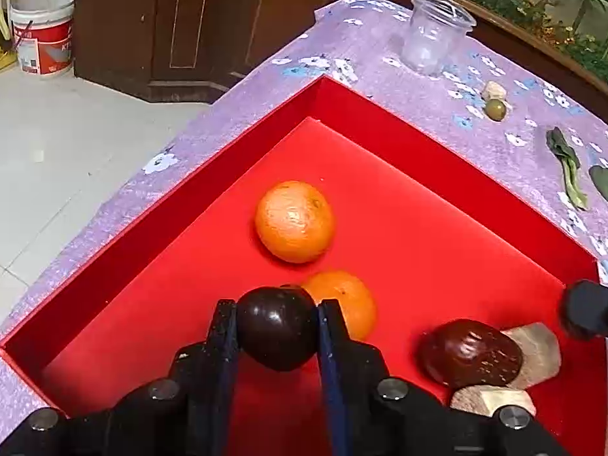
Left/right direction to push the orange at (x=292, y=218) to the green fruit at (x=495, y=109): right.
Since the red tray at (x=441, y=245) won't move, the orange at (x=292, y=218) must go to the right in the image to meet it.
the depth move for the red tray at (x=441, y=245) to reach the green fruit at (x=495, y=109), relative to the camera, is farther
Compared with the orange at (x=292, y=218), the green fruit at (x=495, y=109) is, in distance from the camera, farther.
